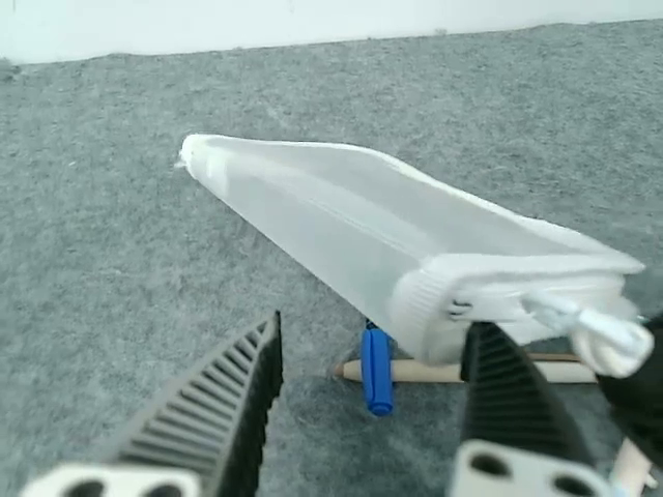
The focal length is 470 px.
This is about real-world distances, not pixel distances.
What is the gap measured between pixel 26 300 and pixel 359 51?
32.5cm

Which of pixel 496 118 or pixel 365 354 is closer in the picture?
pixel 365 354

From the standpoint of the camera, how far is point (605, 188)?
0.910 ft

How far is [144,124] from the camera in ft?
1.18

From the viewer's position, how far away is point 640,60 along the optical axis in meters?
0.35

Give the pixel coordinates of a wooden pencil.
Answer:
(435, 369)

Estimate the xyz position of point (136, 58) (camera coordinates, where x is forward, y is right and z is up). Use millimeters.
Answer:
(403, -167, 167)

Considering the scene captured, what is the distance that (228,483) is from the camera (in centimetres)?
7.8

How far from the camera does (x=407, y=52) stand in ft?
1.35

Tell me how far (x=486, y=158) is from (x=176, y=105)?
241 millimetres

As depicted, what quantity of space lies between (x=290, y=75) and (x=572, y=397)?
323 millimetres

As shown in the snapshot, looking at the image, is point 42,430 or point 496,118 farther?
point 496,118

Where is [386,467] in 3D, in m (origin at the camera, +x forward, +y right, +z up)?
(0.196, 0.024, -0.090)

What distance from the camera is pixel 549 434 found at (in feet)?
0.26

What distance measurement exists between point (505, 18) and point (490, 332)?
0.42m

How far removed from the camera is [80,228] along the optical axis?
29.8 cm

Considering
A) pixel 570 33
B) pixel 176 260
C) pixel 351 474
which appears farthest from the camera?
pixel 570 33

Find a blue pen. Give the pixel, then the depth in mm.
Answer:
[375,371], 213 mm

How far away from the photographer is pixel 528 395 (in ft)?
0.29
